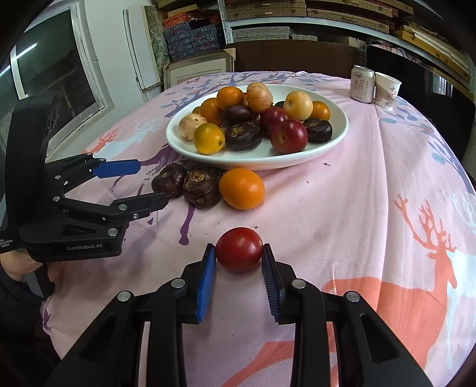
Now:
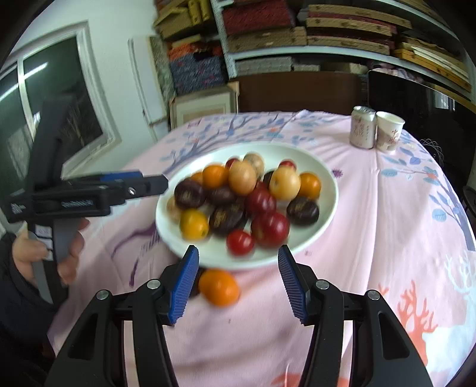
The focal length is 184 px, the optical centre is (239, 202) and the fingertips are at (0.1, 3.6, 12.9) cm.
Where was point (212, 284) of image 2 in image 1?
[234, 182]
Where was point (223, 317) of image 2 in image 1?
[249, 224]
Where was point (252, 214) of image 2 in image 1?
[269, 128]
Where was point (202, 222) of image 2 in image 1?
[219, 134]
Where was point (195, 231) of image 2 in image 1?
[212, 140]
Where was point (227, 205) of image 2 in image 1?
[243, 121]
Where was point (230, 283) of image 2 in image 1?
[253, 179]
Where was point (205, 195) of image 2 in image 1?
[220, 113]
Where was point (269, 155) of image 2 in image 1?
[277, 92]
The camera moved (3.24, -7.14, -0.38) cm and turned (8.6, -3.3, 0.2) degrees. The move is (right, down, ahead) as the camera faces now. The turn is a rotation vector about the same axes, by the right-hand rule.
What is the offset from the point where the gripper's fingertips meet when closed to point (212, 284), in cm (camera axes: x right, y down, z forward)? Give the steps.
Match in image 1: (234, 182)
Lens distortion: too large to triangulate
Depth by eye: about 15.5 cm
Right of the camera: about -2.5 cm
Down from the camera: about 7.5 cm
From the fingertips = (right, down, depth) - fingertips = (-2.5, 7.5, 15.5) - (0.1, 3.6, 12.9) = (-2.6, 3.9, 2.6) cm
Between the fingers? no
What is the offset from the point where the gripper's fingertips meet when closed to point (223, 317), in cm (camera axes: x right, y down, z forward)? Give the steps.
Match in image 1: (249, 224)
Lens distortion: too large to triangulate
Depth by eye: about 15.4 cm
Right of the camera: about -1.5 cm
Down from the camera: about 11.2 cm
From the fingertips = (right, down, depth) - fingertips = (-1.5, 11.2, 15.4) - (0.1, 3.6, 12.9) = (-1.6, 7.6, 2.5) cm
Between the fingers? no
